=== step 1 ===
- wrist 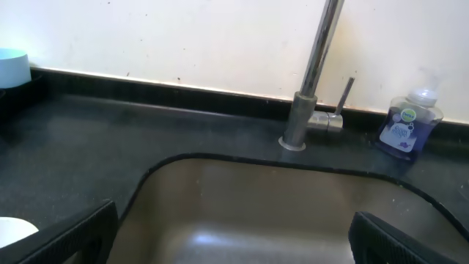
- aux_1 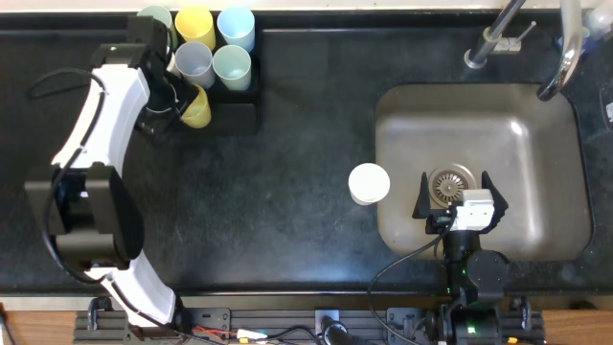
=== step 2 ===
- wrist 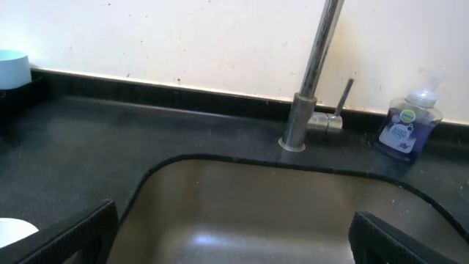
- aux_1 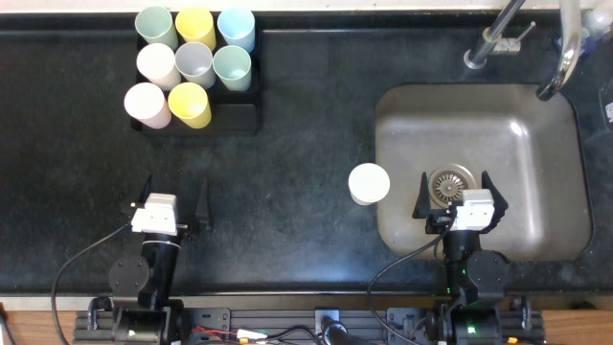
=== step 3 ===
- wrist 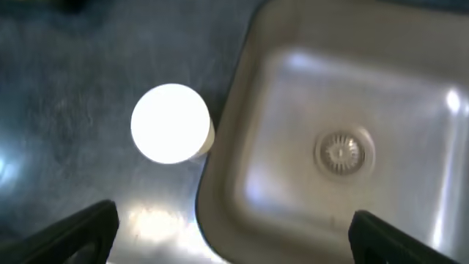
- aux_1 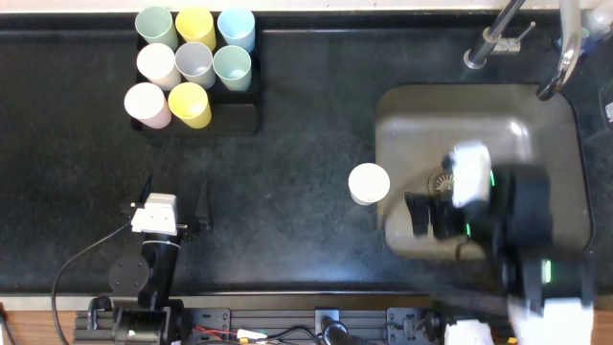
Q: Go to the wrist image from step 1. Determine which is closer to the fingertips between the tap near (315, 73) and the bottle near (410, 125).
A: tap
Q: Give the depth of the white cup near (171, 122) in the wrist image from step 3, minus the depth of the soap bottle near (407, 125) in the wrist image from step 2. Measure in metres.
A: -0.190
